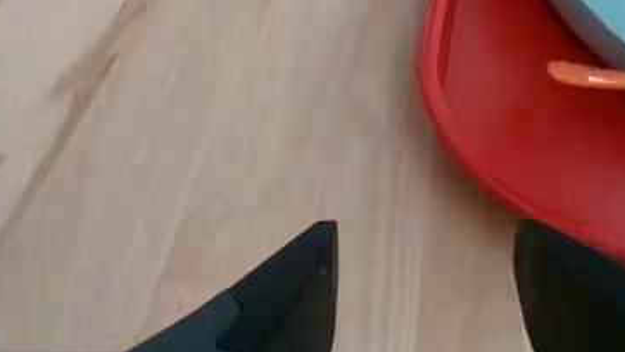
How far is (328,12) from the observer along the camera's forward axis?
269mm

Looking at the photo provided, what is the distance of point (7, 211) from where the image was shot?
182mm

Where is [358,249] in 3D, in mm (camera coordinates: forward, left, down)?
(211, -18, 27)

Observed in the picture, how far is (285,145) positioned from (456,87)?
0.325 feet

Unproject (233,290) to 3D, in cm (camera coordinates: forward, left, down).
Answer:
(7.7, 1.0, 1.5)

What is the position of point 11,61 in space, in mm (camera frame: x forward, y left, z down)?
(207, 106, -41)

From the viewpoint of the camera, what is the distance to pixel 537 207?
0.220 meters

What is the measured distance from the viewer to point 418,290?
0.210 metres

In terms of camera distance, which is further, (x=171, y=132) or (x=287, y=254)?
(x=171, y=132)

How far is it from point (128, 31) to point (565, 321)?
0.201 meters

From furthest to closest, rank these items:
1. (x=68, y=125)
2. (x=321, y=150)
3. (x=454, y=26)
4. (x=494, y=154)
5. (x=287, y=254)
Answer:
(x=454, y=26), (x=494, y=154), (x=321, y=150), (x=68, y=125), (x=287, y=254)

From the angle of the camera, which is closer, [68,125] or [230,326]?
[230,326]

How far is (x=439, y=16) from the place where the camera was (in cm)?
26.0

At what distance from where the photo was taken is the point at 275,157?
22.0 centimetres

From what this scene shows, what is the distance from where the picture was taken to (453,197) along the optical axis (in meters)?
0.236

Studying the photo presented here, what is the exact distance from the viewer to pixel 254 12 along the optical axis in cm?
25.4

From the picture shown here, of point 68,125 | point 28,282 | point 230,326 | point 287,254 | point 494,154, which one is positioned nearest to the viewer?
point 230,326

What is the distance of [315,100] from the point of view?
0.240 metres

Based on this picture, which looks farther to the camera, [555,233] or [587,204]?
[587,204]

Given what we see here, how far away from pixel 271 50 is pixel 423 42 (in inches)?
2.72

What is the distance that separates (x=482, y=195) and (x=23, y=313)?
176 millimetres

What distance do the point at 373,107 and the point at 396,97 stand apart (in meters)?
0.015

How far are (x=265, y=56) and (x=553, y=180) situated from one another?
0.484ft
